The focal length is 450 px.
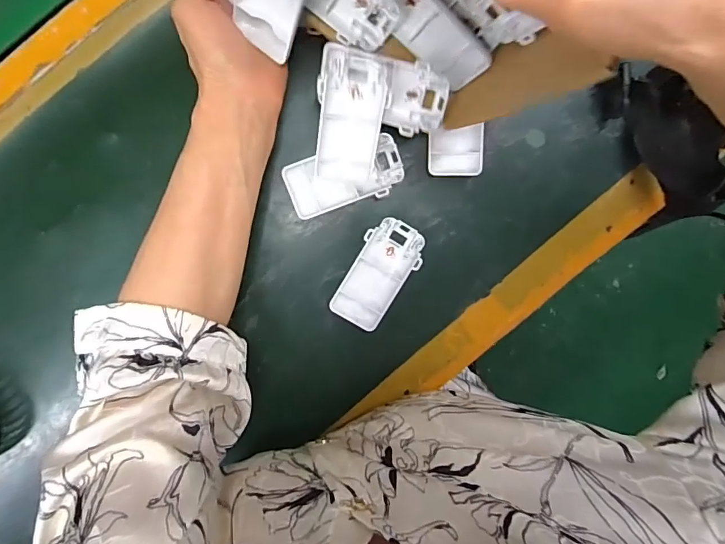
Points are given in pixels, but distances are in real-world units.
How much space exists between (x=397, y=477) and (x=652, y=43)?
258 mm

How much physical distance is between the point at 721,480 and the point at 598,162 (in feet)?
0.902

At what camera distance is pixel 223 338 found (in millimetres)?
323

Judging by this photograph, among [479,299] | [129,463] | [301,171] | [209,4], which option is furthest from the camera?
[479,299]

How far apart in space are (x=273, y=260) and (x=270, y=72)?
15.0 cm

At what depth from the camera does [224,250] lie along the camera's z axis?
31.6cm

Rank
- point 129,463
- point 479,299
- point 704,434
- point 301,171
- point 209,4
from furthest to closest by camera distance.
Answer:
point 479,299
point 301,171
point 209,4
point 129,463
point 704,434

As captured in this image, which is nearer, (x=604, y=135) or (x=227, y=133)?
(x=227, y=133)

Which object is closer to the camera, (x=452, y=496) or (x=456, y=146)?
(x=452, y=496)

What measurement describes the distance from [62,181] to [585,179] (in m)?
0.437

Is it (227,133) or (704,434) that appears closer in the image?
(704,434)

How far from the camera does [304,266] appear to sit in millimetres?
396

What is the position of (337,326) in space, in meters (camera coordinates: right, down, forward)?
(-0.022, 0.050, 0.411)

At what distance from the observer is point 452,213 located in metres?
0.390

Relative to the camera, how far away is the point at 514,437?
276 mm

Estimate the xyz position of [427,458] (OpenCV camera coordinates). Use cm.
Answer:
(4.4, 12.3, 29.2)

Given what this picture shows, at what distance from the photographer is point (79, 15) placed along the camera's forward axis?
34.8 centimetres

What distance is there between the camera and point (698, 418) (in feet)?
0.777

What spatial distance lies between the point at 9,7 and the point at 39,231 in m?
0.188

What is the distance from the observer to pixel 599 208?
39.9 cm

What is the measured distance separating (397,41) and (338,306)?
0.699 feet

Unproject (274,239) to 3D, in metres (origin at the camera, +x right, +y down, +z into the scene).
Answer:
(-0.074, -0.027, 0.386)

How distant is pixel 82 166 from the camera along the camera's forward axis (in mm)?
360
